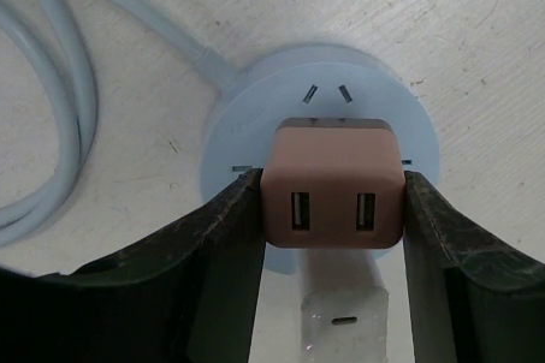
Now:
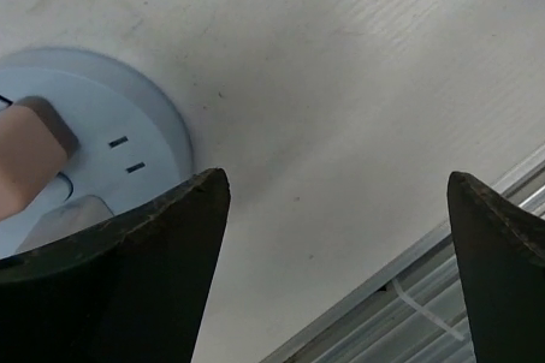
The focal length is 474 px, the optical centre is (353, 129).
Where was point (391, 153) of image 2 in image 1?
out of view
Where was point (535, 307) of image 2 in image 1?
on the gripper
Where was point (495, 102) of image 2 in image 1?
out of view
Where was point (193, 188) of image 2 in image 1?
on the gripper
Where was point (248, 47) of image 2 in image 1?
[517, 36]
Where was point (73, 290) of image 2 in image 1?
on the gripper
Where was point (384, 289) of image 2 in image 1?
out of view
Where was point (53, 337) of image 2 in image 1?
on the gripper
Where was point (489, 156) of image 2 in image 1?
out of view
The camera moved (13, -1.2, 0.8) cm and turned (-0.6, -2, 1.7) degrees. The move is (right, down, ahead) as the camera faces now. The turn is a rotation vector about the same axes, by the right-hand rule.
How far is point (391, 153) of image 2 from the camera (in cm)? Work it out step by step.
In image 1: out of view, so can't triangulate
Depth ~ 24.3 cm
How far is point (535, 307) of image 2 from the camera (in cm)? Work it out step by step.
In image 1: it moves with the camera, so can't triangulate
Depth ~ 7.7 cm
